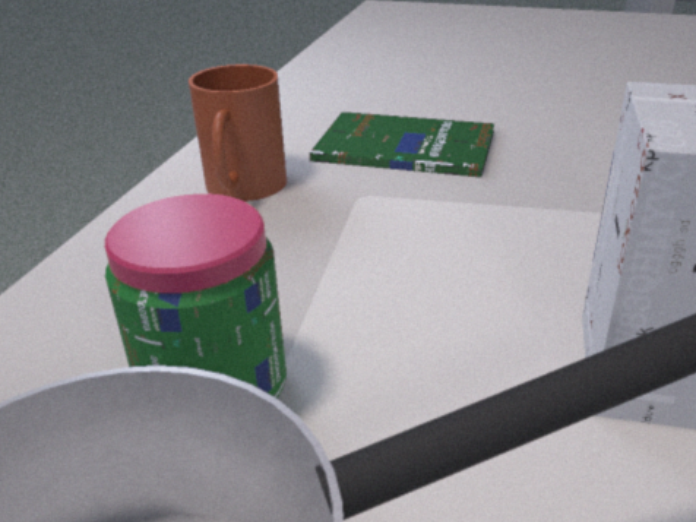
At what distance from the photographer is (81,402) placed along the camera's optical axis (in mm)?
301

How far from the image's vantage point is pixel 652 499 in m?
0.345

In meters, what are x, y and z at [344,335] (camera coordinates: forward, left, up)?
(0.467, 0.002, -0.050)

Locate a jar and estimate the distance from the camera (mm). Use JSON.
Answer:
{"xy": [198, 288], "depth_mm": 342}

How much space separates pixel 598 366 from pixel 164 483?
208mm

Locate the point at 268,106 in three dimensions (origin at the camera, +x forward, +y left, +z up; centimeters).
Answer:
(60.6, 6.9, 13.4)

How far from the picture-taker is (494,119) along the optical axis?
795 mm

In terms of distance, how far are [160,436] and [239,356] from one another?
0.065 metres

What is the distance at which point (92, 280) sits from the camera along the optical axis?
1.757 ft

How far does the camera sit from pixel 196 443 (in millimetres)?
318

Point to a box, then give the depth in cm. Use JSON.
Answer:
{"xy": [682, 227], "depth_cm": 32.3}

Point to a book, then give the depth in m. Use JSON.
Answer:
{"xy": [405, 144], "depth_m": 0.716}

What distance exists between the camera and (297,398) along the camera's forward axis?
41.7 centimetres

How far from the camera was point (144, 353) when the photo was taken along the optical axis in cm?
36.4

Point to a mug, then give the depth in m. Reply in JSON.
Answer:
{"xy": [243, 130], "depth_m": 0.603}

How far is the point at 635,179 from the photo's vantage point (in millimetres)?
331

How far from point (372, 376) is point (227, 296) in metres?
0.124
